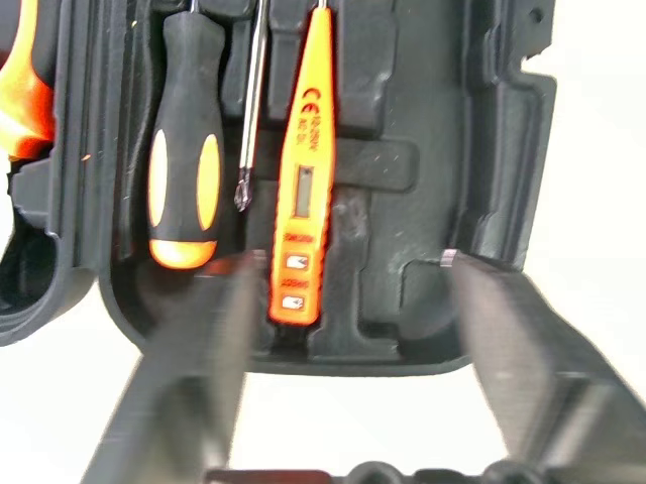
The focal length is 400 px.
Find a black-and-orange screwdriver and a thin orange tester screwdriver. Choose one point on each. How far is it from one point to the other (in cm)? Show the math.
Black-and-orange screwdriver: at (185, 170), depth: about 12.5 cm
Thin orange tester screwdriver: at (300, 182), depth: about 13.0 cm
Offset in the image plane: about 3.6 cm
Depth offset = 13.0 - 12.5 = 0.5 cm
Straight-line distance = sqrt(offset in the image plane^2 + depth offset^2) = sqrt(3.6^2 + 0.5^2) = 3.6 cm
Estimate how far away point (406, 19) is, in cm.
14.5
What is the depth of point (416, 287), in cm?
15.1
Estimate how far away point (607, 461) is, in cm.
7.8
